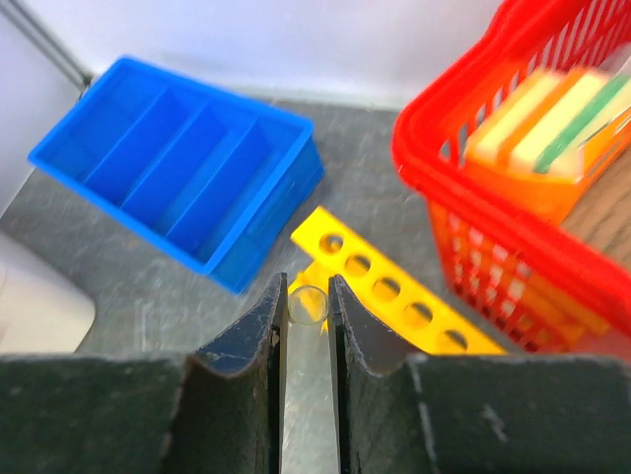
Query: Tell me the distance from the camera to the blue compartment bin at pixel <204, 168>. (in centimetres) Leave out the unit.
Result: 52.7
Query: Looking at the blue compartment bin at pixel <204, 168>, how wide is it (centimetres)? Leave out the unit.
Result: 19.5
